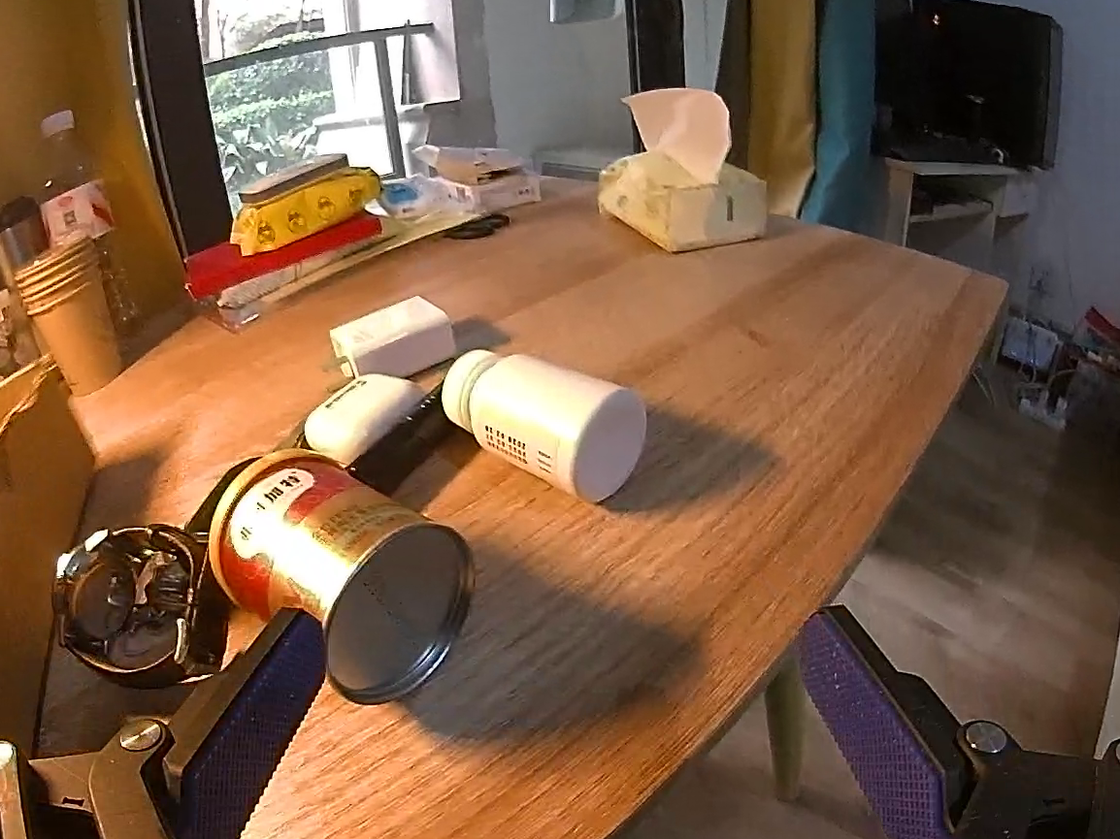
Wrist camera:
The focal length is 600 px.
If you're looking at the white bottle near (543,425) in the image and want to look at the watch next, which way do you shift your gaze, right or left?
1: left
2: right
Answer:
1
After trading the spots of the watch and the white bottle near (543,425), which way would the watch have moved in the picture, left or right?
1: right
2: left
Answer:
1
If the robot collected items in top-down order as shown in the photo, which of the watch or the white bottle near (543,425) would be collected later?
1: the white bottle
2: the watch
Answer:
2
